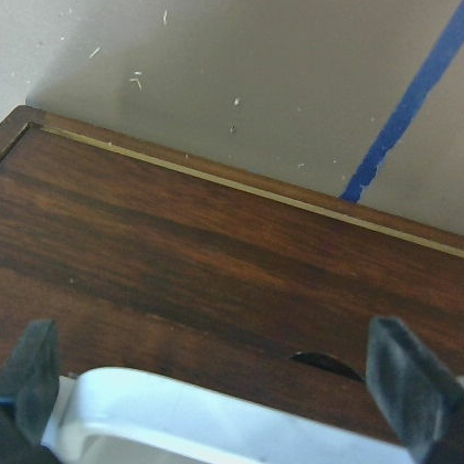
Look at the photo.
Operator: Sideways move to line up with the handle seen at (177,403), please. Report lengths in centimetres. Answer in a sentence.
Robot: Measured left/right from the fingertips, the handle seen at (177,403) sits 1.0 cm to the left.
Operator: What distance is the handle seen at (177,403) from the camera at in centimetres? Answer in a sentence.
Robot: By my estimate, the handle seen at (177,403) is 15.0 cm from the camera.
